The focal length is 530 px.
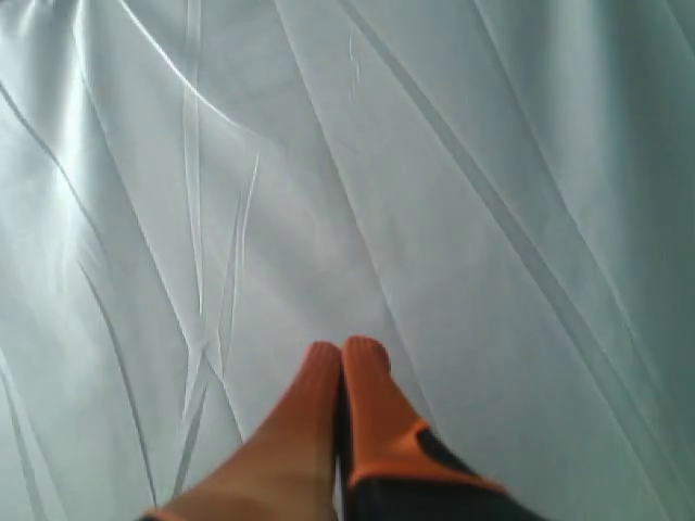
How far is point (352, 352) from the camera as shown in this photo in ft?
0.349

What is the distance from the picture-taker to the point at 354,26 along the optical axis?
236mm

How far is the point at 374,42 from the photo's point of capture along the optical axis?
23.2cm

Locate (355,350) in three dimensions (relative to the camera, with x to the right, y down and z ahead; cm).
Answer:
(0.2, 2.2, 10.8)

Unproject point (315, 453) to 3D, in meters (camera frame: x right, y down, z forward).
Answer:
(-0.004, 0.029, 0.073)

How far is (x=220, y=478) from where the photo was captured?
67 millimetres

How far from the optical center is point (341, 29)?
23.7cm

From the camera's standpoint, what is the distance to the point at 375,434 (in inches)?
3.07

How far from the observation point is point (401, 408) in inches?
3.40

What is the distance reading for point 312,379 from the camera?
9.5 centimetres

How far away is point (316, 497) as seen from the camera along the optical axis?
6.2 cm

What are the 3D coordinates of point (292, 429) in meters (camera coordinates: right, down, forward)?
(-0.008, 0.028, 0.079)
